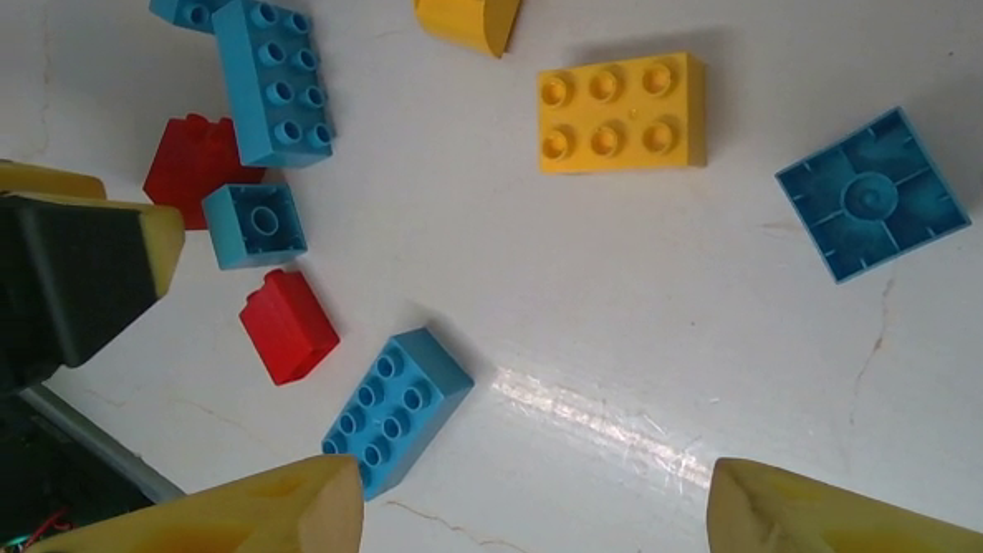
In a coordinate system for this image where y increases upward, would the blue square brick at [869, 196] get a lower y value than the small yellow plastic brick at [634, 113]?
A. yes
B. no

A

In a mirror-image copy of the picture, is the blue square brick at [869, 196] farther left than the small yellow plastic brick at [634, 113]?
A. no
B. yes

B

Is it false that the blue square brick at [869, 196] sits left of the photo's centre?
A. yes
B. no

A

